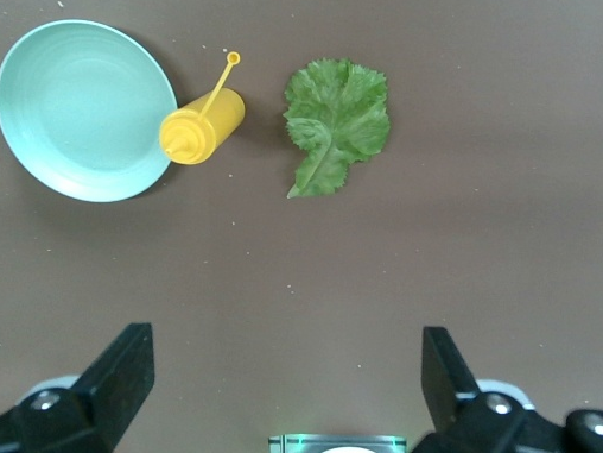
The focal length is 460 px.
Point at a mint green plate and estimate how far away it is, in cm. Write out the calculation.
Position in the image: (83, 96)
Endpoints: (73, 196), (95, 23)
Size in pixels = √((95 - 73)² + (196 - 23)²) = 174 px
True size ≈ 19.6 cm
Depth = focal length × true size / size in pixels = 460 × 19.6 / 174 = 51.8 cm
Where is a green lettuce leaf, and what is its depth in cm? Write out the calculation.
Position in the image: (338, 123)
Endpoints: (333, 60), (341, 186)
Size in pixels = √((341 - 333)² + (186 - 60)²) = 126 px
True size ≈ 14.1 cm
Depth = focal length × true size / size in pixels = 460 × 14.1 / 126 = 51.5 cm
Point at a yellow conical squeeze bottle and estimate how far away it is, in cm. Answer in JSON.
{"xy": [194, 131], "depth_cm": 36.7}
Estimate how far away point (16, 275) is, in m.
0.584
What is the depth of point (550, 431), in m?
0.102
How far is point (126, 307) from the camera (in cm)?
59.5
